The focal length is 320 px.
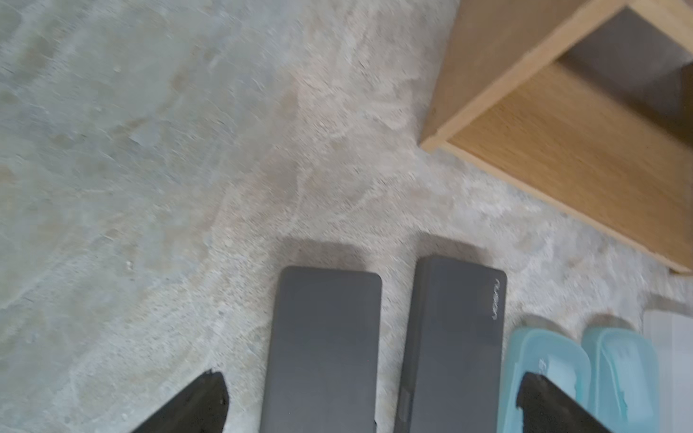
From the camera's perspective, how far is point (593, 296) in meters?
0.281

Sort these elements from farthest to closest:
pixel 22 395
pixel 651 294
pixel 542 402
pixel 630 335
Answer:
pixel 651 294 → pixel 630 335 → pixel 22 395 → pixel 542 402

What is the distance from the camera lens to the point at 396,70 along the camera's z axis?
267 millimetres

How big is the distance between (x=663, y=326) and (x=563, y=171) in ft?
0.624

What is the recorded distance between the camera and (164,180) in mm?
218

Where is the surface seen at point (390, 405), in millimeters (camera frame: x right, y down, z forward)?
(33, 126, 231)

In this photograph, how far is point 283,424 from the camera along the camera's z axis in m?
0.194

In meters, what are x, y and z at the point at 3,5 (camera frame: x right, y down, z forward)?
(-0.209, -0.123, 0.211)

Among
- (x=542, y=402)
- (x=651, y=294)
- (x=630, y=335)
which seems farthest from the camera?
(x=651, y=294)

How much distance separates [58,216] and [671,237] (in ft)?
1.628

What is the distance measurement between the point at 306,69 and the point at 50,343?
0.225m

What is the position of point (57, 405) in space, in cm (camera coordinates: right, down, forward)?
(-15.6, 9.6, 19.2)

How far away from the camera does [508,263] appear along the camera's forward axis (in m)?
0.266

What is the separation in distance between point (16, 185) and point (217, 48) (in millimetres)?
141

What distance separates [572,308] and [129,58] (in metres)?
0.396

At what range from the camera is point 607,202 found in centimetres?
27.3

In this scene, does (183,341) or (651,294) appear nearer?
(183,341)

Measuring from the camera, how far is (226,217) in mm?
223

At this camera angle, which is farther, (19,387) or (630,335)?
(630,335)

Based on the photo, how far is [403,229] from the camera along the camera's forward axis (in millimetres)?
250

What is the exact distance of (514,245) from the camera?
0.270 m

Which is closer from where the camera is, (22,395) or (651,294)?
(22,395)

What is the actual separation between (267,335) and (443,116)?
7.46 inches
